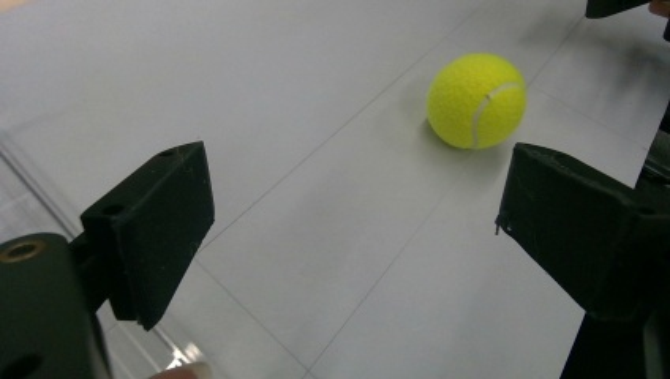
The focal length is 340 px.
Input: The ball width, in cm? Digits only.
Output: 6.2
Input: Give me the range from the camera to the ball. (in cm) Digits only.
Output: 21.6
